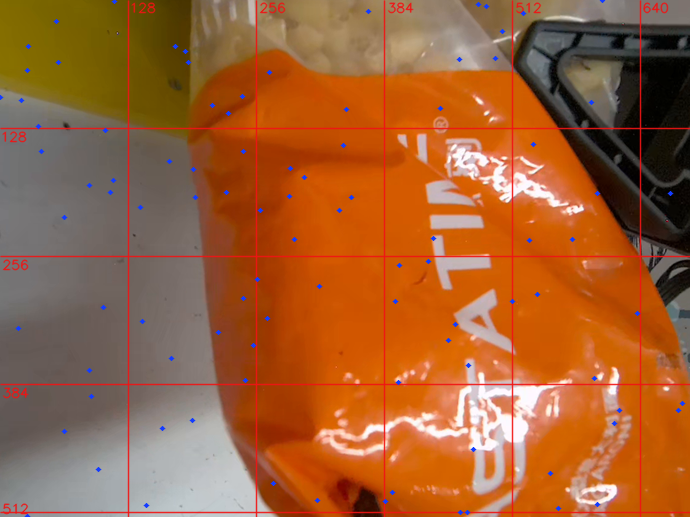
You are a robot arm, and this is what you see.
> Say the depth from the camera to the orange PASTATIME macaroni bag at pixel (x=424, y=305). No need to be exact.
about 10 cm
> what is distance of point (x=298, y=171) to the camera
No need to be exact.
about 10 cm
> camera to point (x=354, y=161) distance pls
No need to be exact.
about 10 cm
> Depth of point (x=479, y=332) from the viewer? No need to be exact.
about 10 cm
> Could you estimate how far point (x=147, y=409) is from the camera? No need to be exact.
about 22 cm
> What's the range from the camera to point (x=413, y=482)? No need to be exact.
about 8 cm
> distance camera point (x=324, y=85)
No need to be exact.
about 11 cm
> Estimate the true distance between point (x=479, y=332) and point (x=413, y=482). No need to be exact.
about 4 cm
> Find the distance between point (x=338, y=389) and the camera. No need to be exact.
about 8 cm
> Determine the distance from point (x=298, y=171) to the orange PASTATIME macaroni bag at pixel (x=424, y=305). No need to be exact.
about 4 cm
